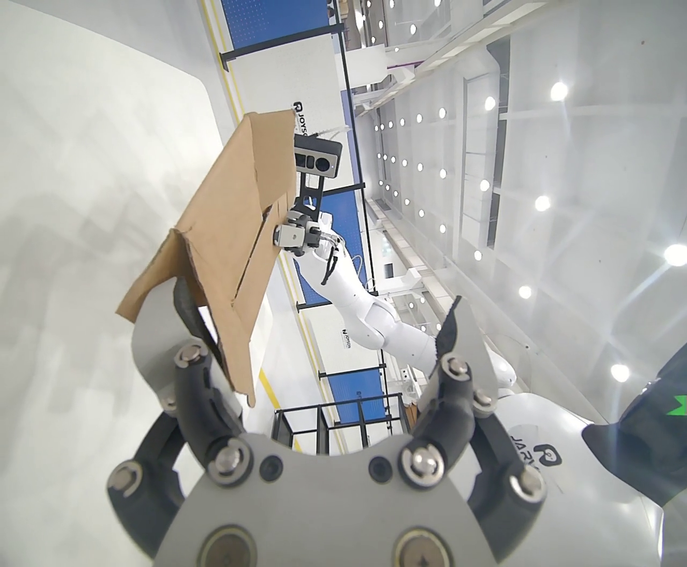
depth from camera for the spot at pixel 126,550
It's 194 millimeters away.
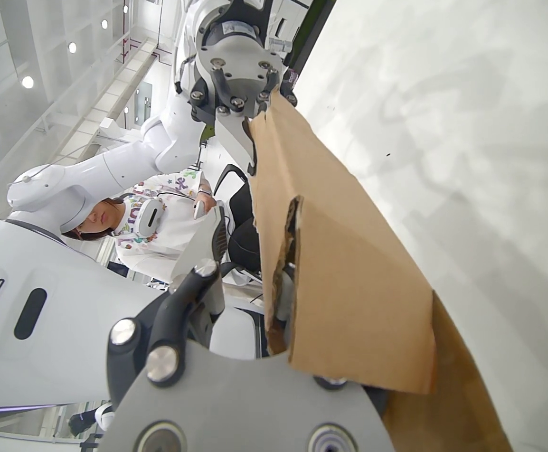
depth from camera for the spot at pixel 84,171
It's 421 millimeters away.
